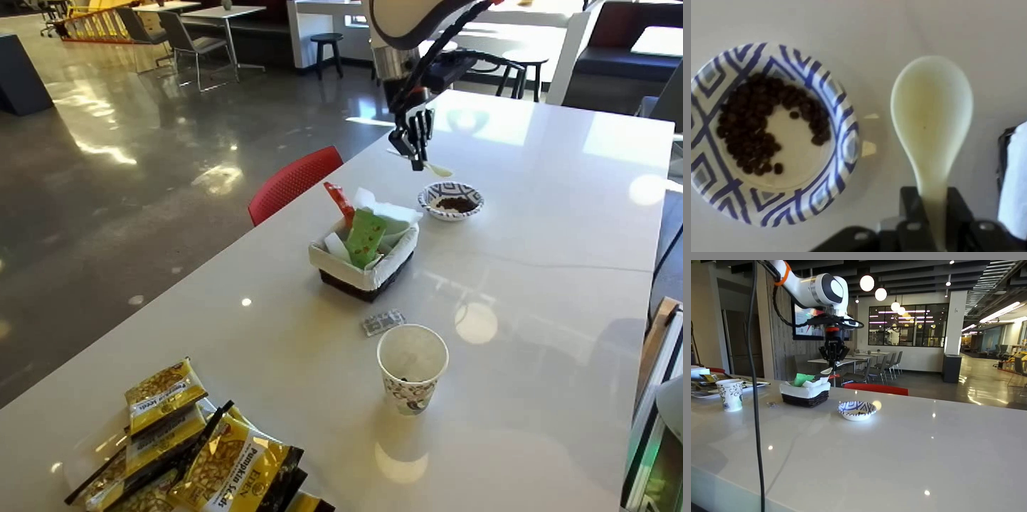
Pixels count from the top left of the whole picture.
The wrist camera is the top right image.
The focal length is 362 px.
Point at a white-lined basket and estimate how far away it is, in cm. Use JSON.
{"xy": [1020, 182], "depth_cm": 23.3}
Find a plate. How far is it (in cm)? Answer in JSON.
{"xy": [700, 168], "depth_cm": 30.2}
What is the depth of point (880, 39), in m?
0.315
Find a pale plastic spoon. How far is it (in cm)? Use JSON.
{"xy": [931, 119], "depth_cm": 16.0}
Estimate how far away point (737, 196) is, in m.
0.312
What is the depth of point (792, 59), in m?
0.285
